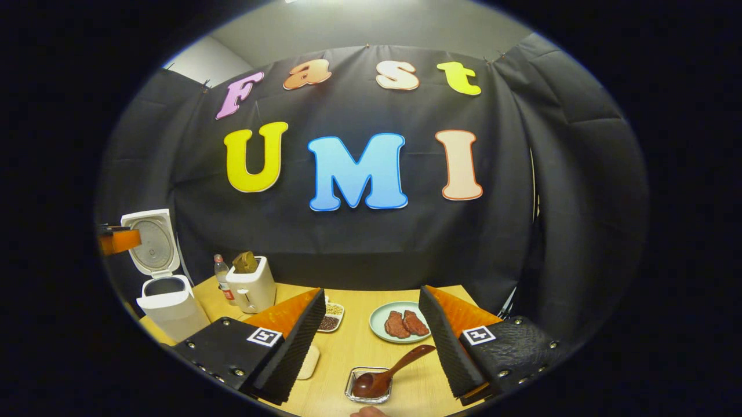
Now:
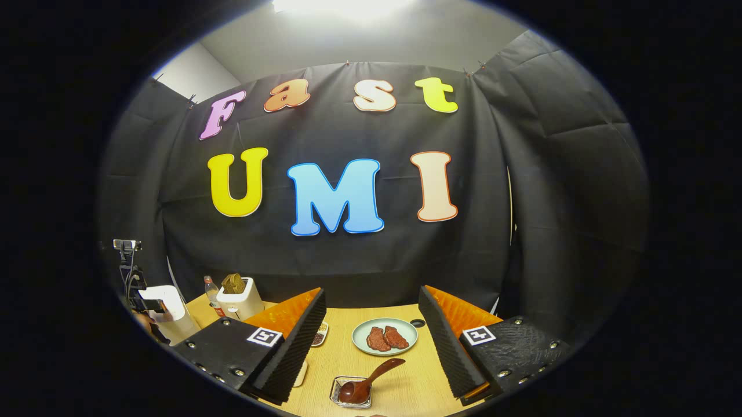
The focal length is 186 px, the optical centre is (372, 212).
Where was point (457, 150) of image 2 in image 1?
[481, 131]
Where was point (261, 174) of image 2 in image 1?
[280, 148]
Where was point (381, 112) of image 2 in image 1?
[405, 90]
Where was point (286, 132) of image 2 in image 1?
[307, 107]
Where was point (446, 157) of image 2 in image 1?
[471, 137]
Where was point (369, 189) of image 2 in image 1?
[393, 163]
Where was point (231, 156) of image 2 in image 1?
[248, 131]
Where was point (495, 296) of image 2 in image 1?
[513, 285]
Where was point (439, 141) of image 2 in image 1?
[464, 120]
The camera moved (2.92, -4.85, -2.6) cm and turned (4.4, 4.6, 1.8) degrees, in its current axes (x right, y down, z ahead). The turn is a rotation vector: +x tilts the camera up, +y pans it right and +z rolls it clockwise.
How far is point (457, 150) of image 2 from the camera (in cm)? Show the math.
Same point in image 1: (481, 131)
Lens distortion: too large to triangulate
Depth by eye ≈ 69.1 cm
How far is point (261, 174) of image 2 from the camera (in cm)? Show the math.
Same point in image 1: (280, 148)
Lens distortion: too large to triangulate
Depth by eye ≈ 63.1 cm
